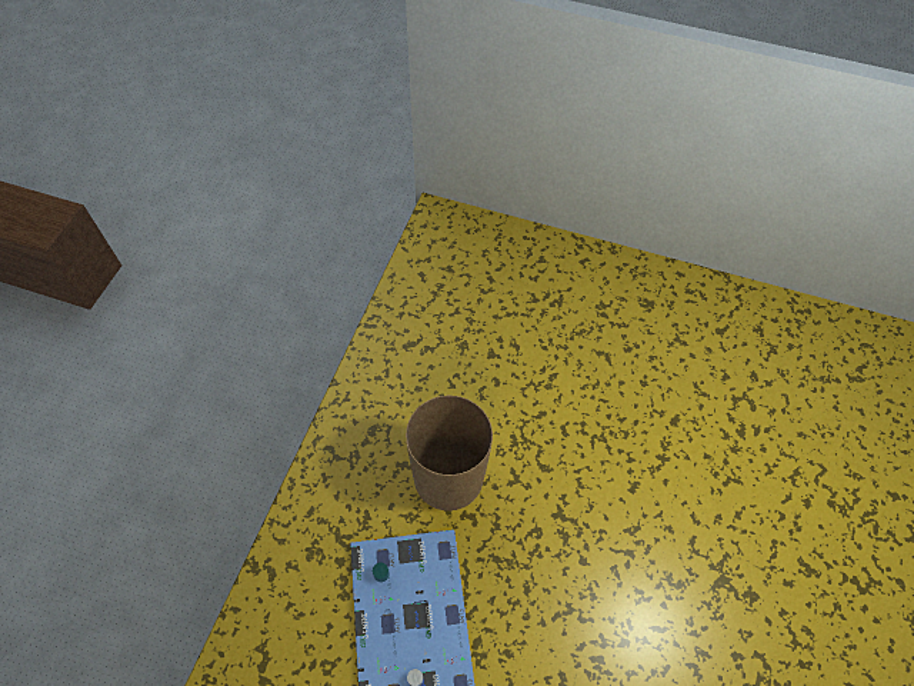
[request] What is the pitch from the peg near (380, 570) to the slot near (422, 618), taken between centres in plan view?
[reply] approximately 6.3 cm
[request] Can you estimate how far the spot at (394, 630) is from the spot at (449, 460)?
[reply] approximately 19.3 cm
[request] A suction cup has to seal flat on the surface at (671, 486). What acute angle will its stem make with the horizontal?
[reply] approximately 90 deg
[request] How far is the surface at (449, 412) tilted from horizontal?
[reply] approximately 88 deg
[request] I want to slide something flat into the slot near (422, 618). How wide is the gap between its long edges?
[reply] approximately 1.4 cm
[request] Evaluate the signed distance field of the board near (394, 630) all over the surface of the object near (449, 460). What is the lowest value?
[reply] approximately 2.3 cm
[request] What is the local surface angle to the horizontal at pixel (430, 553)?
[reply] approximately 0 deg
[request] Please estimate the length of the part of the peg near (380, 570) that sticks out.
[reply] approximately 1.6 cm
